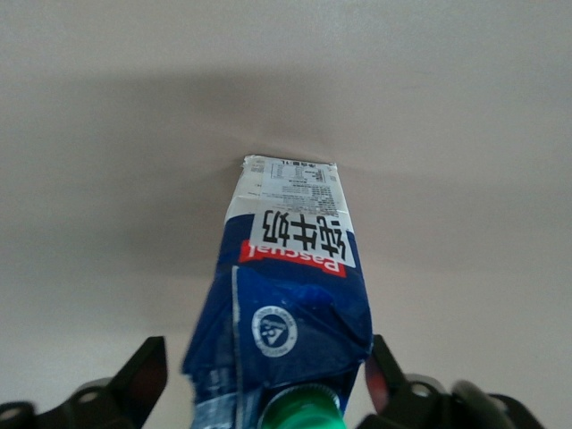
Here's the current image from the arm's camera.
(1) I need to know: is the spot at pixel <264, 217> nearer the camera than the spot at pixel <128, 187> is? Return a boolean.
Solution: true
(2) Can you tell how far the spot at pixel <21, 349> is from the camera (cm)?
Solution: 38.2 cm
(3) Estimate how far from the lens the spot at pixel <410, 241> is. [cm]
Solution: 31.8 cm
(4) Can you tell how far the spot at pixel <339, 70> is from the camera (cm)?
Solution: 25.3 cm
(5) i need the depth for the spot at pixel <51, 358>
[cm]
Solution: 39.0 cm
